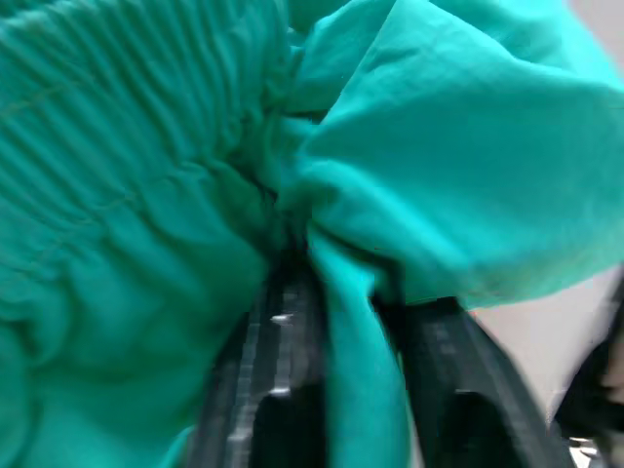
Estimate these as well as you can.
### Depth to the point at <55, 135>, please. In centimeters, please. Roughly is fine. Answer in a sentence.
The point at <55, 135> appears at a camera distance of 6 centimeters.

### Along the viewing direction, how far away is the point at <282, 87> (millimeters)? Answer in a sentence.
The point at <282, 87> is at a depth of 78 millimeters.

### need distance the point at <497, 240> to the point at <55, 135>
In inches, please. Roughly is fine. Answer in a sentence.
The point at <497, 240> and the point at <55, 135> sit about 3 inches from each other.

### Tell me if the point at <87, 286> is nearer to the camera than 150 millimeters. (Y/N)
Y.

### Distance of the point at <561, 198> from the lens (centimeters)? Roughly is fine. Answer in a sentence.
Along the camera's viewing axis, the point at <561, 198> is 7 centimeters out.

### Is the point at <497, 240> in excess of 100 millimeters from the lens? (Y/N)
N.

